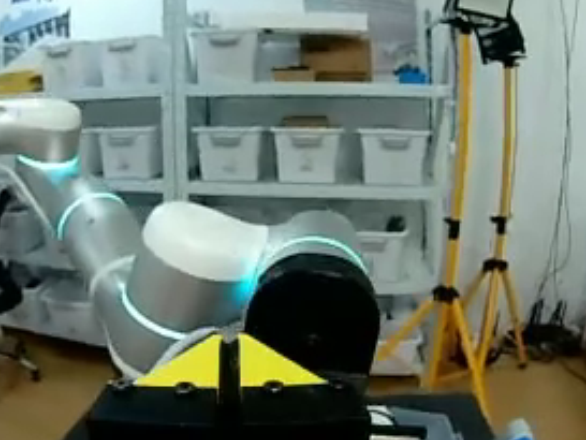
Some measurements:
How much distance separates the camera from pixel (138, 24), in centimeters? About 224 cm
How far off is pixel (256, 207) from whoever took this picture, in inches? About 86 in
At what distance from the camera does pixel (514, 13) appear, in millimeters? About 2068 mm
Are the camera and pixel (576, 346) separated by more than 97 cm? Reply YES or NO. YES
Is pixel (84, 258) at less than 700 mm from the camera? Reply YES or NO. YES
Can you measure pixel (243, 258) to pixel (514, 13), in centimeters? About 238 cm
